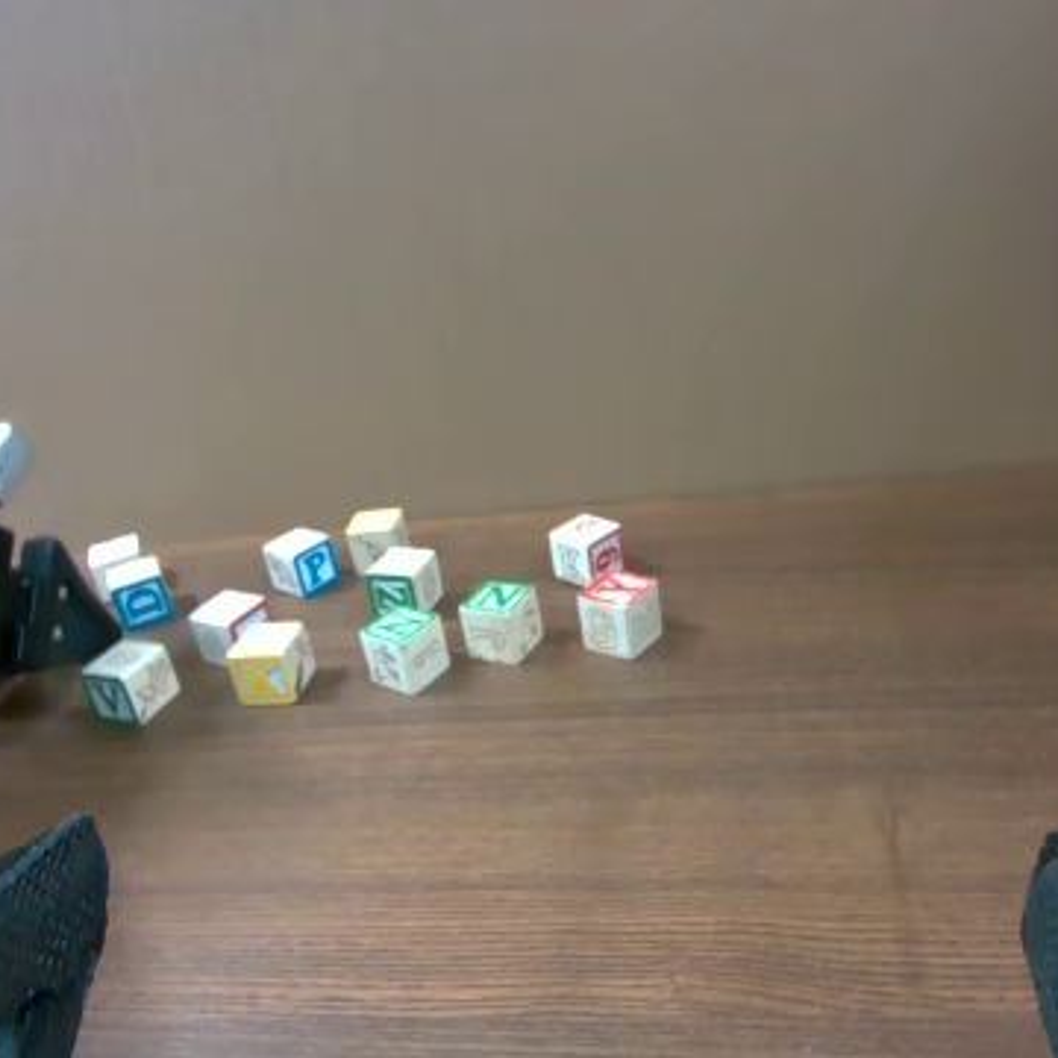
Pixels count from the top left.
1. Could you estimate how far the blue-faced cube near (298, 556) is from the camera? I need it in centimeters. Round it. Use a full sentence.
The distance between the lens and the blue-faced cube near (298, 556) is 57 cm.
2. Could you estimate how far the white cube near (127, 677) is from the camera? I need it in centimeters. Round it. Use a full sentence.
The distance between the lens and the white cube near (127, 677) is 46 cm.
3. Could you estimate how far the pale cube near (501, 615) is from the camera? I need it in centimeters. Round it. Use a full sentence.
The distance between the lens and the pale cube near (501, 615) is 47 cm.
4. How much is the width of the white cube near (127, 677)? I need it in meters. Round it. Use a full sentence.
The white cube near (127, 677) is approximately 0.05 m in width.
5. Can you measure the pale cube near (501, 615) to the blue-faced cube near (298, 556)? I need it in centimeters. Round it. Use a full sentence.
The blue-faced cube near (298, 556) lies at a distance from the pale cube near (501, 615) of about 16 cm.
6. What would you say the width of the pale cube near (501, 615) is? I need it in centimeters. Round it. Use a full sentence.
Edge to edge, the pale cube near (501, 615) spans 4 cm.
